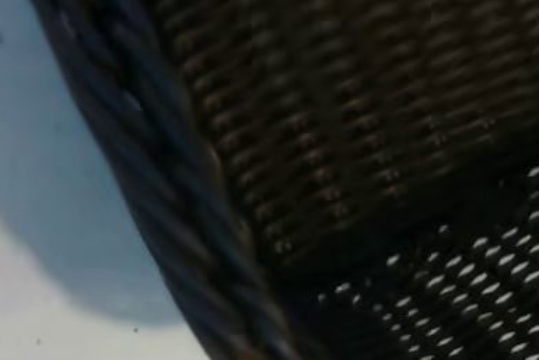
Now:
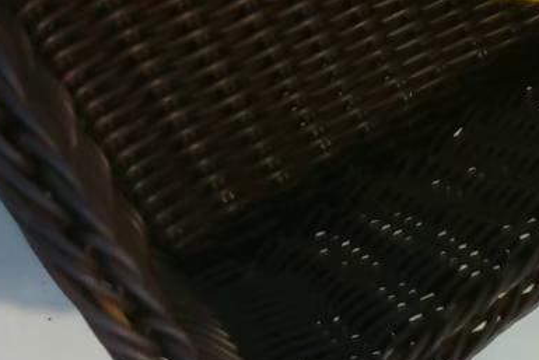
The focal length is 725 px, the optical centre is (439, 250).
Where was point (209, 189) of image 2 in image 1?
[322, 202]
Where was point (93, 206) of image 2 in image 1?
[242, 251]
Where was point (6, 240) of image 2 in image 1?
[105, 246]
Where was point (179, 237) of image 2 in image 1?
[287, 252]
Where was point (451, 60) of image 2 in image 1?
out of view
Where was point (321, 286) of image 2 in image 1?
[441, 323]
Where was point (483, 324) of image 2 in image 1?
out of view
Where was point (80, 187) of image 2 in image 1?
[230, 227]
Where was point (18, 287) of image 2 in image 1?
[114, 299]
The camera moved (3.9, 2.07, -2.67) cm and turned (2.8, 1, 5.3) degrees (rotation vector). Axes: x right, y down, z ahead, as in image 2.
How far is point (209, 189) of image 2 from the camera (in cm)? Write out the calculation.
Match in image 1: (322, 202)
Lens distortion: small
With the camera's turn undone = (322, 202) rotated by (-2.8, -1, -5.3) degrees = (307, 249)
Shift in x = 307 - 209 = 98 px
Pixels from centre = 307 - 439 = -132 px
Depth = (focal length * move right - pixels from centre * move ahead) / shift = (725 * 3.9 - (-132) * (-2.67)) / 98 = (2827.5 - 352.44) / 98 = 2475.06 / 98 = 25.3 cm
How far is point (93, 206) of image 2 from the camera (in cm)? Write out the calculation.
Match in image 1: (242, 251)
Lens distortion: small
With the camera's turn undone = (242, 251) rotated by (-2.8, -1, -5.3) degrees = (231, 305)
Shift in x = 231 - 93 = 138 px
Pixels from centre = 231 - 439 = -208 px
Depth = (focal length * move right - pixels from centre * move ahead) / shift = (725 * 3.9 - (-208) * (-2.67)) / 138 = (2827.5 - 555.36) / 138 = 2272.14 / 138 = 16.5 cm
